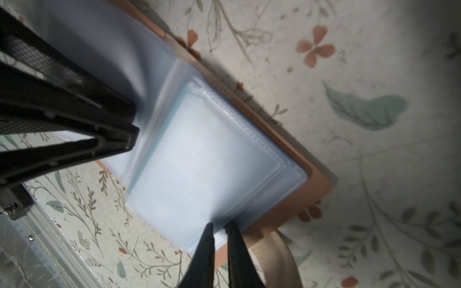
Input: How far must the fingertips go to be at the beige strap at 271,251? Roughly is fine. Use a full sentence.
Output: Right now, the beige strap at 271,251 is 1 inch from the gripper tips.
